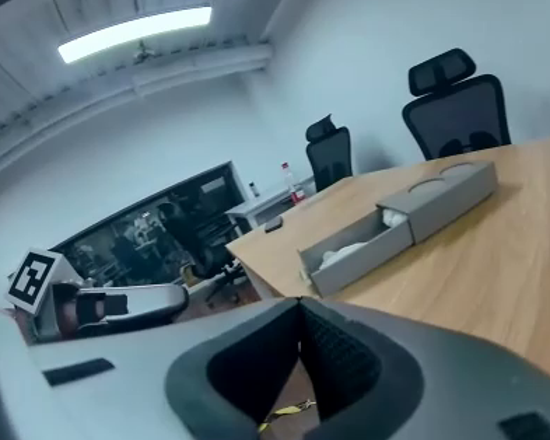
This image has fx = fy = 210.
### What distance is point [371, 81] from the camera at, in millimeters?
Approx. 1417mm.

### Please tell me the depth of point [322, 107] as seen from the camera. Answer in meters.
Approx. 2.011m.

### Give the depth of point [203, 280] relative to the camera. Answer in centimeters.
Approx. 274.6cm.

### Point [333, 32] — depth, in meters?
Approx. 1.415m.

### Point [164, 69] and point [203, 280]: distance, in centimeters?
Approx. 255.1cm.

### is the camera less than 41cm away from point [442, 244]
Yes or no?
Yes.

